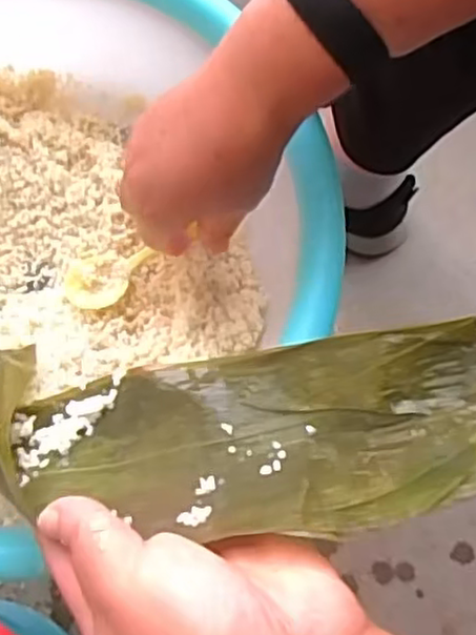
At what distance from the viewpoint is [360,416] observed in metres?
0.28

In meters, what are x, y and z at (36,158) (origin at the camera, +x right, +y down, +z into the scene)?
(-0.143, -0.114, 0.494)

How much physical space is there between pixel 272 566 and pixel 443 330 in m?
0.10

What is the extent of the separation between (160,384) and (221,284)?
15.3cm

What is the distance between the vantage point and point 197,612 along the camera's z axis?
22.7 centimetres

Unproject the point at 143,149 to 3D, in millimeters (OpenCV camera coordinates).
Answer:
(-51, -91, 377)

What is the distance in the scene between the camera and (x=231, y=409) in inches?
12.11

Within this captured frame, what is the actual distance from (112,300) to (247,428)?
0.678 feet

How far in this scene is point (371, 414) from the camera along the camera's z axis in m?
0.28

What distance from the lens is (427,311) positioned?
0.78 meters

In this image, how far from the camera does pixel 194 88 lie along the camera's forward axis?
34.5 cm

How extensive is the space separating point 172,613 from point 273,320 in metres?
0.23

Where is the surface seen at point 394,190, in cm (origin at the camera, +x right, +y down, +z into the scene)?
(14.6, -12.2, 69.0)

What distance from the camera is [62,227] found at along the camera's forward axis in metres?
0.50

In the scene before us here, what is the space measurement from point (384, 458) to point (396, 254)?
536 millimetres

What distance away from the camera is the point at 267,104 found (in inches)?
13.15

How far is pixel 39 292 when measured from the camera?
496 millimetres

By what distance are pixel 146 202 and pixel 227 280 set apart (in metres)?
0.10
